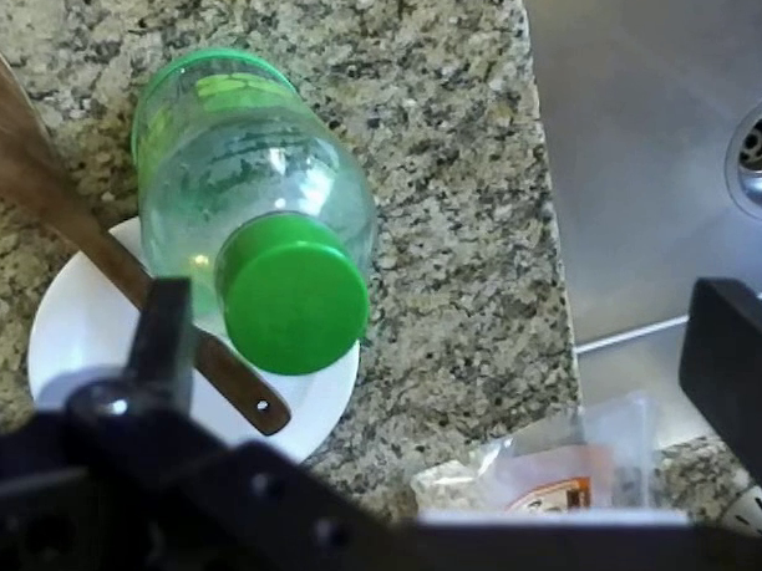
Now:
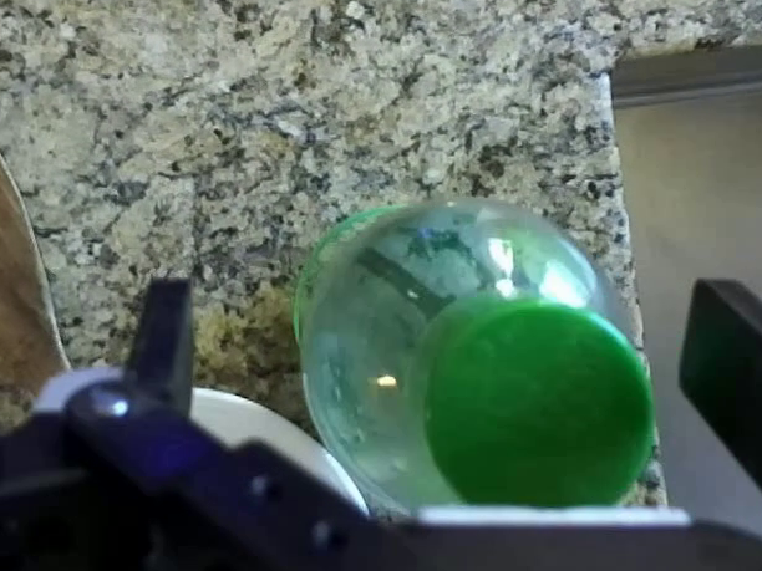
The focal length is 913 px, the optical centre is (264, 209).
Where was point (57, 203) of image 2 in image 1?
[44, 69]
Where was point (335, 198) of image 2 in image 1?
[284, 32]
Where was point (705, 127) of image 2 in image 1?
out of view
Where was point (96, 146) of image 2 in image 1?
[69, 14]
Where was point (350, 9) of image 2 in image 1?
out of view
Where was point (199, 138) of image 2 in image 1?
out of view
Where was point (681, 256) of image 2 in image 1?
[569, 0]
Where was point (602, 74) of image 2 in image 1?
out of view
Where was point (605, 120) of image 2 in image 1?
out of view
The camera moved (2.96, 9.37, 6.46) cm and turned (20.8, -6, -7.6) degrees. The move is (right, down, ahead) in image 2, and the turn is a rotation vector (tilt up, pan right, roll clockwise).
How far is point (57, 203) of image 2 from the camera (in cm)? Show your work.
Match in image 1: (44, 69)
Lens distortion: small
Corrected for the turn = (44, 69) rotated by (-20.8, 6, 7.6) degrees = (141, 382)
Disparity in y = 382 - 203 = 179 px
Pixels from centre = 382 - 209 = 173 px
Depth = (focal length · move down - pixels from centre · move ahead) / disparity = (913 · 9.37 - 173 · 6.46) / 179 = (8554.81 - 1117.58) / 179 = 7437.23 / 179 = 41.5 cm
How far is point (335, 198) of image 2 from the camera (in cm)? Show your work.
Match in image 1: (284, 32)
Lens distortion: small
Corrected for the turn = (284, 32) rotated by (-20.8, 6, 7.6) degrees = (382, 377)
Disparity in y = 377 - 198 = 179 px
Pixels from centre = 377 - 209 = 168 px
Depth = (focal length · move down - pixels from centre · move ahead) / disparity = (913 · 9.37 - 168 · 6.46) / 179 = (8554.81 - 1085.28) / 179 = 7469.53 / 179 = 41.7 cm
